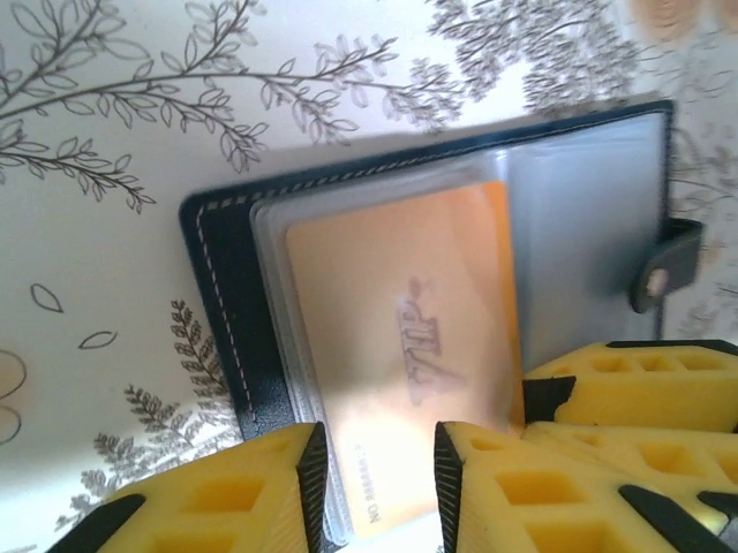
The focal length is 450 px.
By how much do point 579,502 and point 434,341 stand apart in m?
0.053

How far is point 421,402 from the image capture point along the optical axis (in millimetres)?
114

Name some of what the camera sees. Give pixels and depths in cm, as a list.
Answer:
- orange VIP card (403, 345): 10.8 cm
- card holder (219, 310): 10.0 cm

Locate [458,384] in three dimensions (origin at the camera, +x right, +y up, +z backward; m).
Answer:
(0.022, -0.028, -0.117)

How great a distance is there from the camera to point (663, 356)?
132 mm

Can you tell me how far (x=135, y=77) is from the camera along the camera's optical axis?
8.4 centimetres

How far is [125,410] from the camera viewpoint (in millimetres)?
97

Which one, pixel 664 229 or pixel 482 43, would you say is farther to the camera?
pixel 664 229

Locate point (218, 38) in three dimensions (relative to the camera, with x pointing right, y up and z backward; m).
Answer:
(-0.031, 0.048, -0.089)

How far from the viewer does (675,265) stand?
158 millimetres

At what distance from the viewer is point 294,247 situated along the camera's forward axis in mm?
96

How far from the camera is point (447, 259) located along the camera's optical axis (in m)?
0.107

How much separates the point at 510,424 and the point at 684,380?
4.7 centimetres

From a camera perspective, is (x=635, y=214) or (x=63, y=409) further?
(x=635, y=214)

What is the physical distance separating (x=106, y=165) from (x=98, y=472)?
6.6 cm

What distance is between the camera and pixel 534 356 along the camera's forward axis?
15.1 cm

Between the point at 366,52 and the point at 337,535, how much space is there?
123 millimetres

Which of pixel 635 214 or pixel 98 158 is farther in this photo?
pixel 635 214
